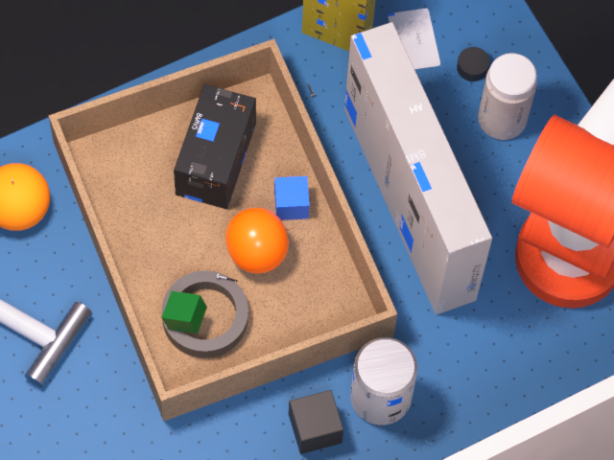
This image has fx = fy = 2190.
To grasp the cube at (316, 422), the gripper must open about 0.06 metres.
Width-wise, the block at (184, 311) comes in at 0.05 metres.
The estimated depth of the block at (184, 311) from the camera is 2.62 metres.
